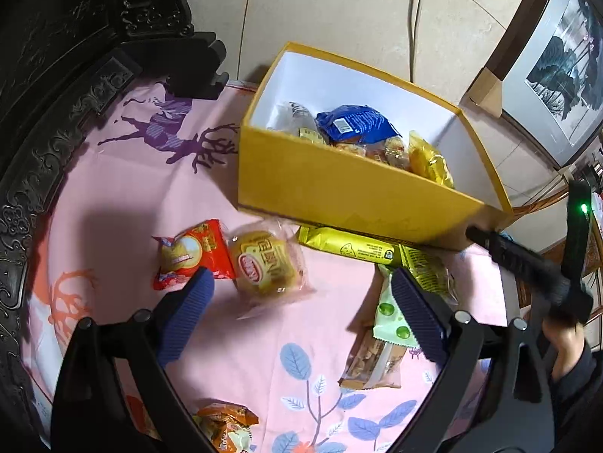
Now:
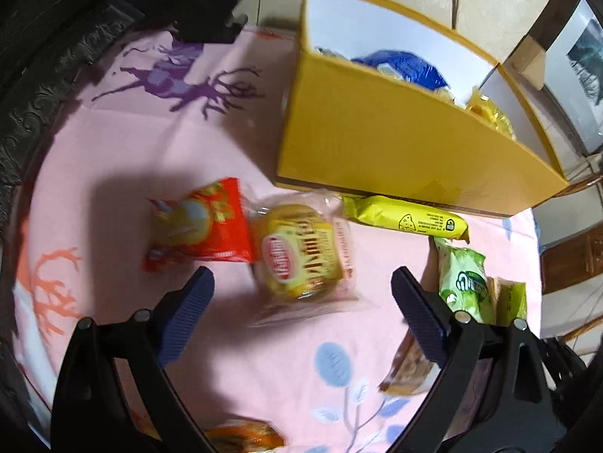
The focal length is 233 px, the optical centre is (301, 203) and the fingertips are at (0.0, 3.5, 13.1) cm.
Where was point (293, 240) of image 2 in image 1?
[258, 255]
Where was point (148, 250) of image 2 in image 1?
[157, 274]
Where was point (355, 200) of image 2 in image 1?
[308, 230]
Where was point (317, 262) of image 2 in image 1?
[276, 267]
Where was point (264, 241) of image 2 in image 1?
[238, 259]
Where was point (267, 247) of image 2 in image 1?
[241, 263]
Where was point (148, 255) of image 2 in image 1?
[158, 278]
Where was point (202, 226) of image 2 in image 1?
[195, 255]
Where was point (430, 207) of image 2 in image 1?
[372, 239]
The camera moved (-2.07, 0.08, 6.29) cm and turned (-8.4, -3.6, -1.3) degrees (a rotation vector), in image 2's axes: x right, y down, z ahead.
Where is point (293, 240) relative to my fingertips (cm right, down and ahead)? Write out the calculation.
Match in image 1: (258, 255)
Lens distortion: too large to triangulate
Depth: about 13.9 cm
Right of the camera = (x - centre x) * depth / focal length = (293 - 301) * 13.9 / 233 = -0.5 cm
Down from the camera = (y - centre y) * depth / focal length = (240 - 203) * 13.9 / 233 = 2.2 cm
From the fingertips = (right, down, depth) - fingertips = (-0.5, 2.2, 13.9) - (0.0, 3.5, 13.1) = (-0.5, -1.3, 0.8) cm
Would closing now pinch that exact spot? maybe
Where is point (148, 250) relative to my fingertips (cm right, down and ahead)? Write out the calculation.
Match in image 1: (157, 274)
Lens distortion: too large to triangulate
Depth: about 14.8 cm
Right of the camera: about -11.7 cm
Down from the camera: about 3.6 cm
From the fingertips = (right, down, depth) - fingertips = (-11.7, 3.6, 14.8) - (0.0, 3.5, 13.1) = (-11.7, 0.1, 1.7) cm
Would closing now pinch that exact spot? no
